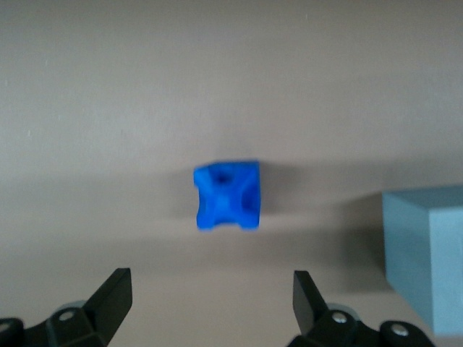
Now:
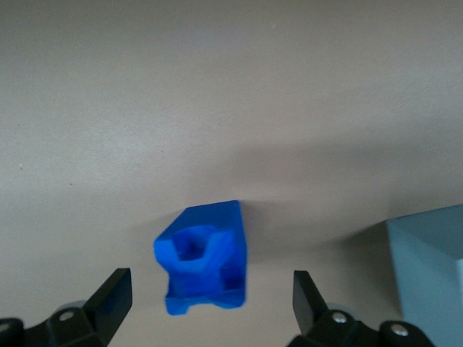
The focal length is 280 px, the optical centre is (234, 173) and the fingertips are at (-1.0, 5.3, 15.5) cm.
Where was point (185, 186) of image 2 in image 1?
[215, 143]
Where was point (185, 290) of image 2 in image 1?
[214, 209]
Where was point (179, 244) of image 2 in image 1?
[212, 176]
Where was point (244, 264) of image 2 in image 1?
[258, 212]
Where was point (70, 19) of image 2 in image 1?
out of view
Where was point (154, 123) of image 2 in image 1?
[196, 88]
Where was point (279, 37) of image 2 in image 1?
[309, 26]
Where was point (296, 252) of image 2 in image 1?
[301, 211]
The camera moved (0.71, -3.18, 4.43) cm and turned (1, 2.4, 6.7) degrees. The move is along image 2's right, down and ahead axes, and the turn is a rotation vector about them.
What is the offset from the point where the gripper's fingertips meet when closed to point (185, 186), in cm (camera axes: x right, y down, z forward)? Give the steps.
In image 1: (215, 143)
Lens distortion: small
Corrected for the turn = (215, 143) rotated by (-1, -2.4, -6.7) degrees = (200, 151)
Disparity in y = 151 - 186 = -35 px
Pixels from centre = 151 - 173 = -22 px
Depth = (focal length * move down - pixels from centre * move ahead) / disparity = (280 * (-3.18) - (-22) * 4.43) / (-35) = (-890.4 - (-97.46)) / (-35) = -792.94 / (-35) = 22.7 cm
Right of the camera = (x - centre x) * depth / focal length = (185 - 234) * 22.7 / 280 = -4.0 cm
Down from the camera = (y - centre y) * depth / focal length = (186 - 173) * 22.7 / 280 = 1.1 cm
Offset = (right, down, depth) - fingertips = (-4.0, 1.1, 22.7) - (-1.0, 5.3, 15.5) = (-3.0, -4.2, 7.2) cm
Between the fingers? no
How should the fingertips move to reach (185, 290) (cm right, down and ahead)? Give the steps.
In image 1: (214, 209)
Lens distortion: small
Corrected for the turn = (214, 209) rotated by (-1, -2.4, -6.7) degrees = (207, 217)
Disparity in y = 217 - 290 = -73 px
Pixels from centre = 217 - 173 = 44 px
Depth = (focal length * move down - pixels from centre * move ahead) / disparity = (280 * (-3.18) - 44 * 4.43) / (-73) = (-890.4 - 194.92) / (-73) = -1085.32 / (-73) = 14.9 cm
Right of the camera = (x - centre x) * depth / focal length = (185 - 234) * 14.9 / 280 = -2.6 cm
Down from the camera = (y - centre y) * depth / focal length = (290 - 173) * 14.9 / 280 = 6.2 cm
Offset = (right, down, depth) - fingertips = (-2.6, 6.2, 14.9) - (-1.0, 5.3, 15.5) = (-1.6, 0.9, -0.6) cm
Between the fingers? yes
